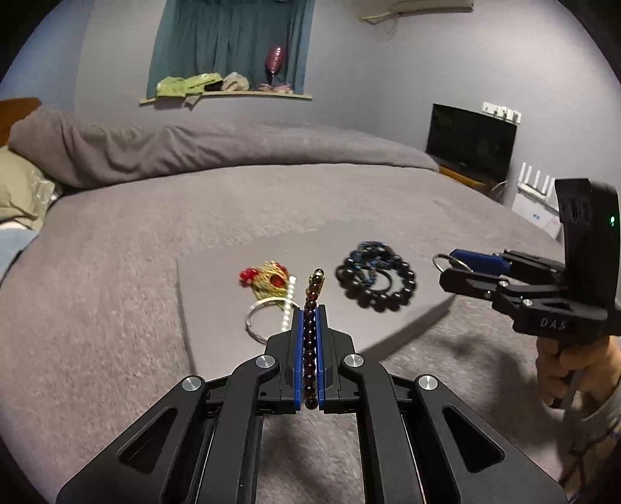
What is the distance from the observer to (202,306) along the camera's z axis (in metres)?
0.19

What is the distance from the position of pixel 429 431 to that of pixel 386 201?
21.76 inches

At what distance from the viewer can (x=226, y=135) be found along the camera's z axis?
70.5 cm

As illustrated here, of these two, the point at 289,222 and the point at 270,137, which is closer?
the point at 289,222

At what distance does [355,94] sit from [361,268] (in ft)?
8.78

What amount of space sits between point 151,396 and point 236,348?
92 millimetres

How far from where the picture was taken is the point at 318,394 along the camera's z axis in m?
0.07

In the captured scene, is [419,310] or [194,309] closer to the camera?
[194,309]

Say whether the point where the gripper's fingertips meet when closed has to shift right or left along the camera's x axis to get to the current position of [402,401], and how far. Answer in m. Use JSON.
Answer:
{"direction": "right", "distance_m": 0.031}

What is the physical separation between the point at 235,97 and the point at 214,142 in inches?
58.96

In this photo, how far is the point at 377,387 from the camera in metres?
0.06

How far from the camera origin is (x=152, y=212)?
40.8 cm

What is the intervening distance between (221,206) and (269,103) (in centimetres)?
194.9

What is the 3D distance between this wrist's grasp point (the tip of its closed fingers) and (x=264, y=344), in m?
0.06

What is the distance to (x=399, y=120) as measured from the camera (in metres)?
1.93

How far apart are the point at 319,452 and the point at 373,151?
3.207ft

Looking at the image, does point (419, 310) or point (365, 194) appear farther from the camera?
point (365, 194)

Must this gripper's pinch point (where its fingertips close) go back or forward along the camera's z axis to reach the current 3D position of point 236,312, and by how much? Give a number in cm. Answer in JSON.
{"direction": "forward", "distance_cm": 6.0}

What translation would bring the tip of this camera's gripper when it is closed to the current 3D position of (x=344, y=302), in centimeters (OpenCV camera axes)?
(3.0, 0.7, 8.0)

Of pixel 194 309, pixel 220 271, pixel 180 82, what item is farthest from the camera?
pixel 180 82

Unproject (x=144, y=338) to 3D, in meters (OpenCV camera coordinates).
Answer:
(-0.164, 0.081, 0.184)

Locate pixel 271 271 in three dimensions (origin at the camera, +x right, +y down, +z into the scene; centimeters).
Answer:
(-3.6, 1.4, 21.7)

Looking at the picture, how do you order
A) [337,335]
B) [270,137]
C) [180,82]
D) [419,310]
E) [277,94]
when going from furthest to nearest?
[277,94] > [180,82] > [270,137] > [419,310] > [337,335]

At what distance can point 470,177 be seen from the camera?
1.34m

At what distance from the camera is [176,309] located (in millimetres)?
224

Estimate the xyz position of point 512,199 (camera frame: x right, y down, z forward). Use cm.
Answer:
(133.8, -38.1, 113.2)

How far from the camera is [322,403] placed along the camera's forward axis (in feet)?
0.21
